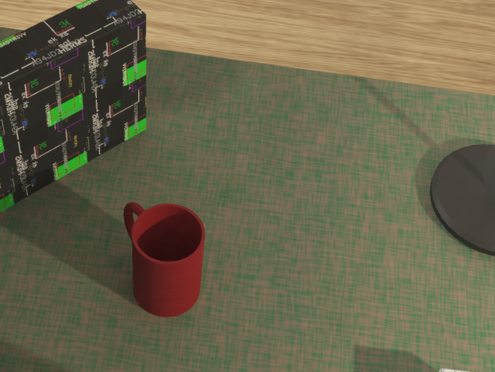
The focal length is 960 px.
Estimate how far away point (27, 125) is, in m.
0.968
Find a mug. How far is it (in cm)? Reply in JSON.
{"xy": [165, 243], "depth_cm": 99.2}
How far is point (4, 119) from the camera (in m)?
0.938
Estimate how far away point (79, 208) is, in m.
1.050
